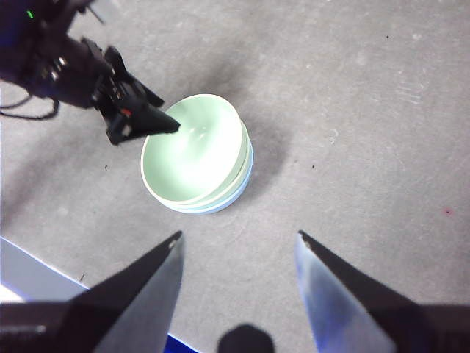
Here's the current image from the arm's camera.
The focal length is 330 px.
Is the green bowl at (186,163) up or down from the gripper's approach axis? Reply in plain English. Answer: Shift down.
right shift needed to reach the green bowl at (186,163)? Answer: No
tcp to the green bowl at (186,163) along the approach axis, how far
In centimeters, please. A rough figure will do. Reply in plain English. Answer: The green bowl at (186,163) is 30 cm ahead.
